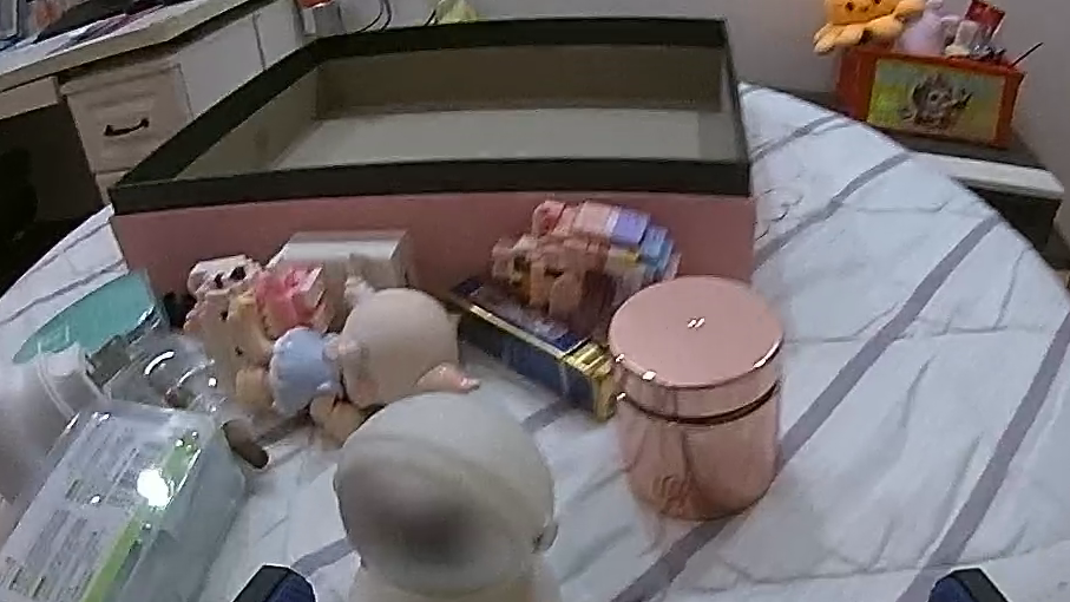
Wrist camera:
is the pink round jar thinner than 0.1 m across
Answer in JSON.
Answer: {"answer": true}
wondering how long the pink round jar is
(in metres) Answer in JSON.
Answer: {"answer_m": 0.065}
